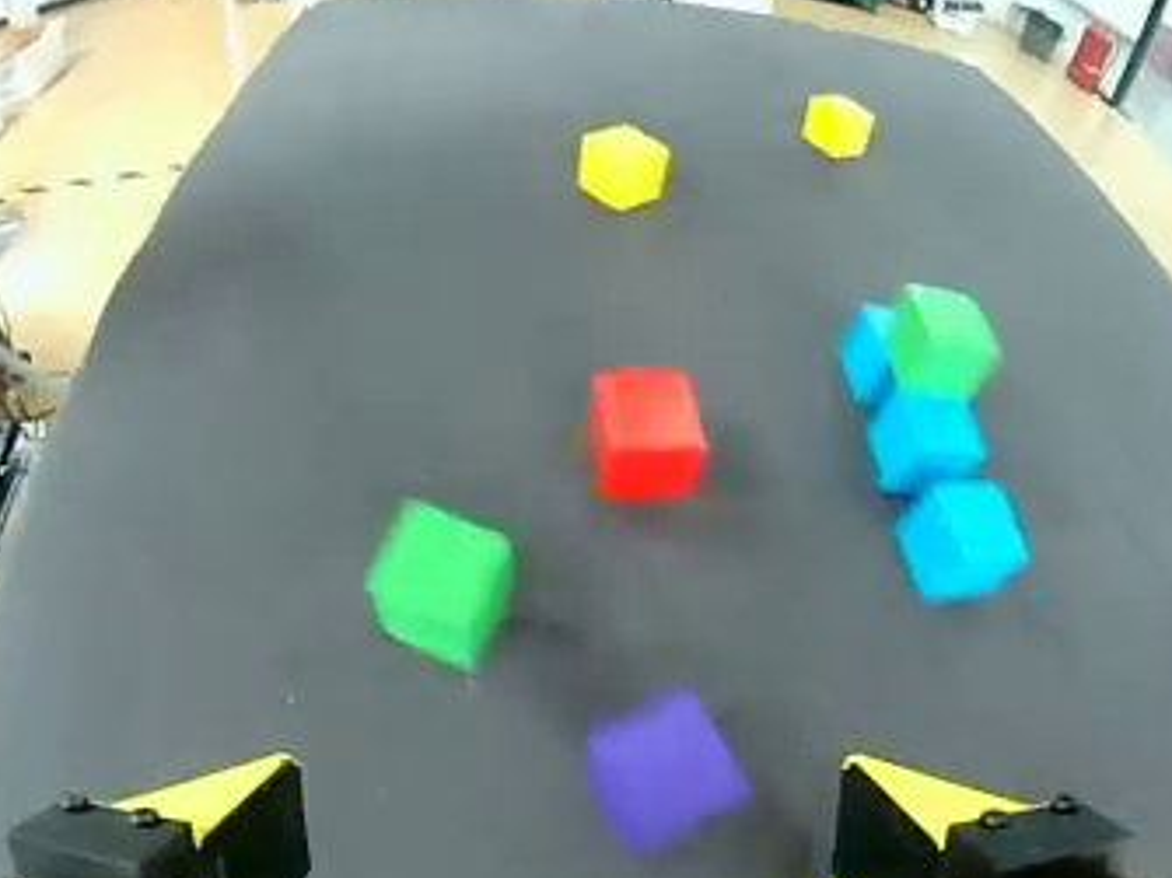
Please report the distance between the lens and the blue cube near (960,533). (in cm) Say it as you would aloud.
Twenty-two centimetres
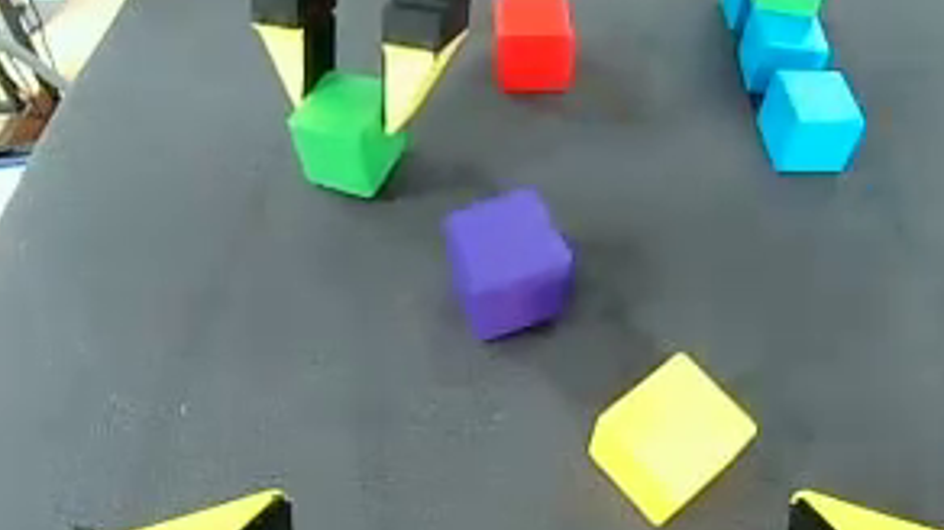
Please report the distance between the lens and the purple cube near (512,256). (in cm) Say it as you would aloud.
Nineteen centimetres
